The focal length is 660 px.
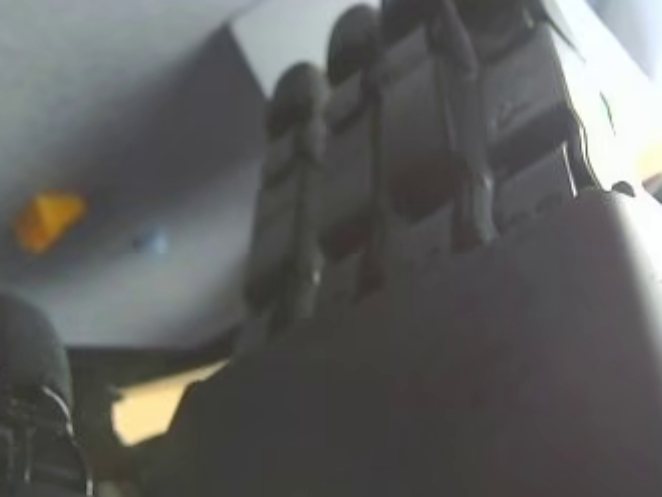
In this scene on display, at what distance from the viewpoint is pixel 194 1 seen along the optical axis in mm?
300

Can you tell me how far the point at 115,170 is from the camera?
407 millimetres

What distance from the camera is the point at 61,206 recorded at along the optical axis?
40.7 cm

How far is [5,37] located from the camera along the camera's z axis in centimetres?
26.6

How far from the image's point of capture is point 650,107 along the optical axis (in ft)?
0.901

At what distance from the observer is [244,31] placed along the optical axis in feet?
1.054

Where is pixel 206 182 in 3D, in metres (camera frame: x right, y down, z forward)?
(-0.093, -0.049, 0.485)

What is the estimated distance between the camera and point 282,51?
31.4cm

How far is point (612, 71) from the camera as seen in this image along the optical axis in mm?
280

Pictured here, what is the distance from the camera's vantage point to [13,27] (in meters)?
0.263

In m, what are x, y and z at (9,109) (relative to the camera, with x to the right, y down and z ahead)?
(-0.155, -0.067, 0.310)
